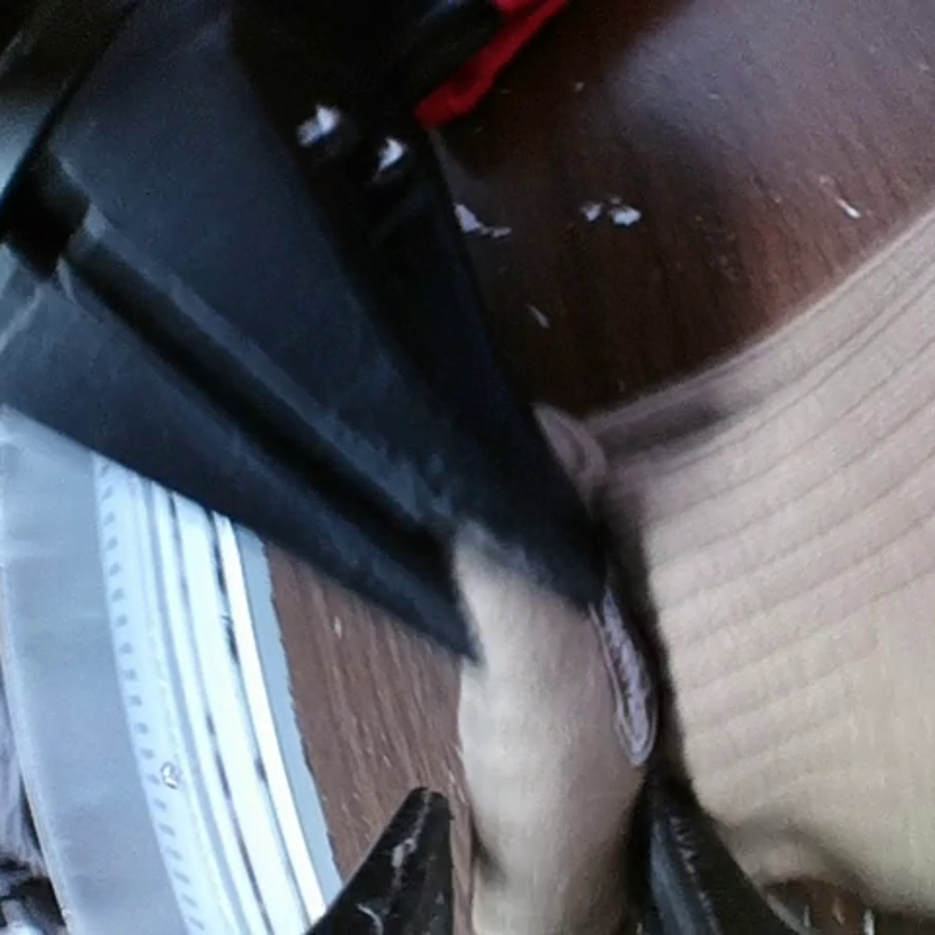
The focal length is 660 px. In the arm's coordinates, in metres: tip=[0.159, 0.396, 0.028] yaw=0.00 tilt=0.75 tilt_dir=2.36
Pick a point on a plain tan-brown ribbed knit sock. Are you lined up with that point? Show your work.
Plain tan-brown ribbed knit sock: at (883, 517)
Spot straight below the gripper: (545, 819)
Gap right in the picture ~ 0.048 m
Gap up in the picture ~ 0.045 m
Picture right, in the arm's axes = (cos(yaw), sin(yaw)) = (cos(0.00), sin(0.00)) = (1.000, 0.000)
Picture up, in the arm's axes = (-sin(yaw), cos(yaw)) = (0.000, 1.000)
Move = gap right * picture right + gap up * picture up = 0.048 * (1.000, 0.000) + 0.045 * (0.000, 1.000) = (0.048, 0.045) m
Target = tip + move = (0.159, 0.396) + (0.048, 0.045) = (0.207, 0.441) m
Length of the move = sqrt(0.048**2 + 0.045**2) = 0.066 m
Lined up (within 0.02 m)? 0.066 >= 0.02, so no
